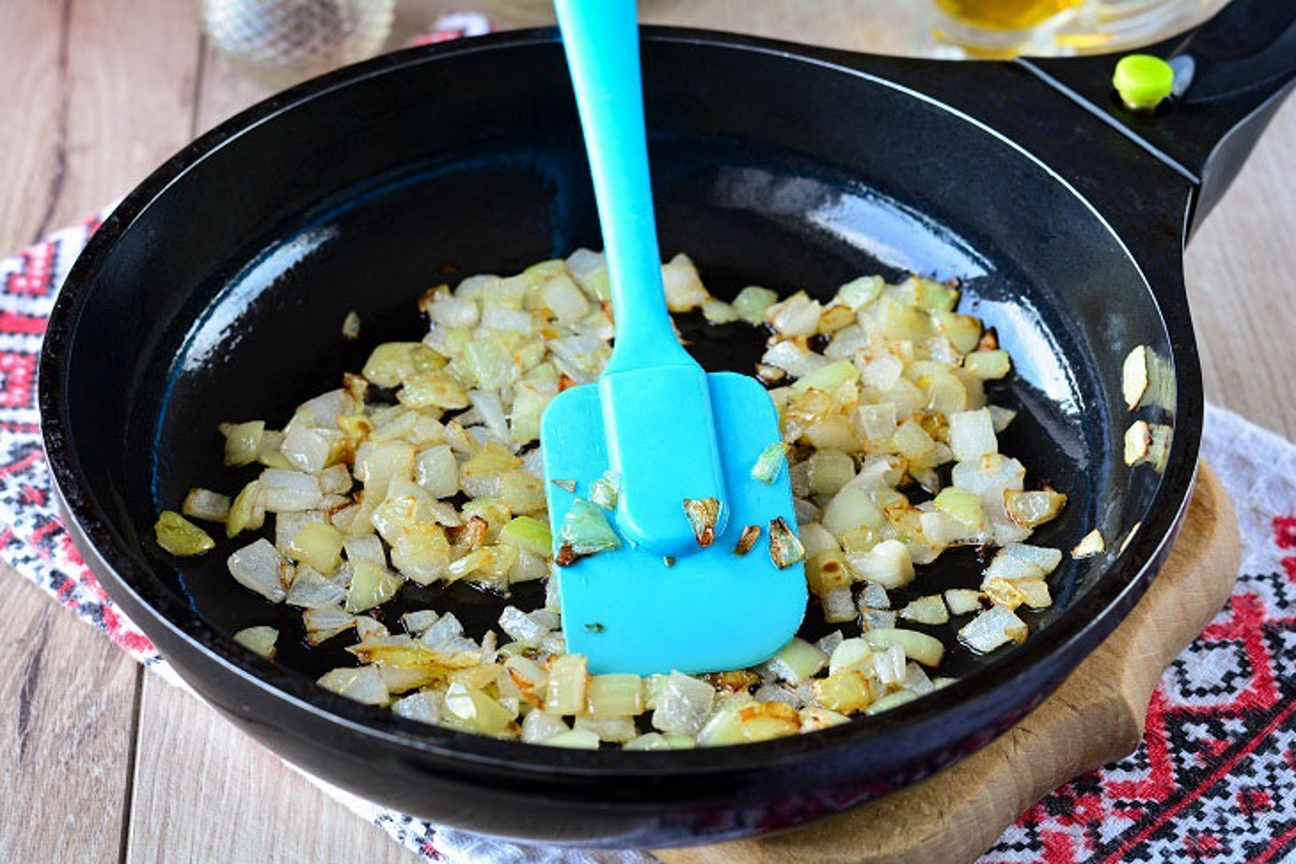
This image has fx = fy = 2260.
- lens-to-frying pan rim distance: 0.45 meters
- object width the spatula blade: 0.06 meters
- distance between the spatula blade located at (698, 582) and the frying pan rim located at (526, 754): 0.09 meters
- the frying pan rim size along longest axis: 0.24 meters
